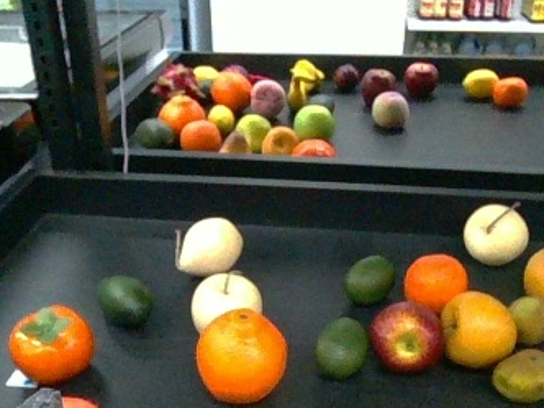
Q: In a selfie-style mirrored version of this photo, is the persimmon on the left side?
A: No.
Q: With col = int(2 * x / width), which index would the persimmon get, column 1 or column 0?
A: Column 0.
